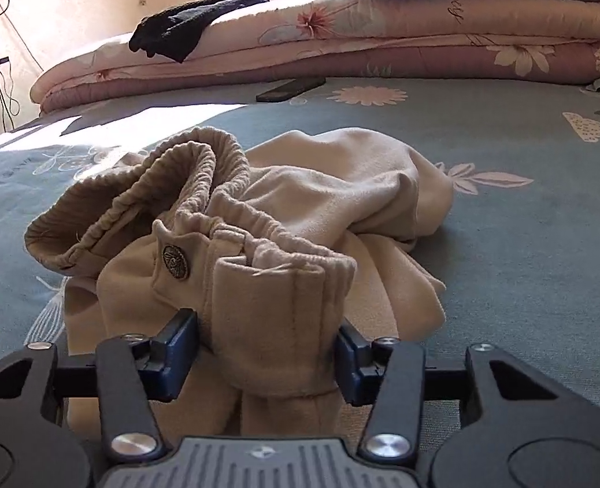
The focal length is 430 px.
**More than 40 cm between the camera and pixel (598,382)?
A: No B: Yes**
A

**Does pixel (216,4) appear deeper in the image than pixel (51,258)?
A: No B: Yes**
B

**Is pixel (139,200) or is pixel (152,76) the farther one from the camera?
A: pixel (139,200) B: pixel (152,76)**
B

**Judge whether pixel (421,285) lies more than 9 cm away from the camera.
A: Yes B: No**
A

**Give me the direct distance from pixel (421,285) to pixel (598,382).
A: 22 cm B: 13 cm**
B

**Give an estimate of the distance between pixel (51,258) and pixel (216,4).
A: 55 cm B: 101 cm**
B

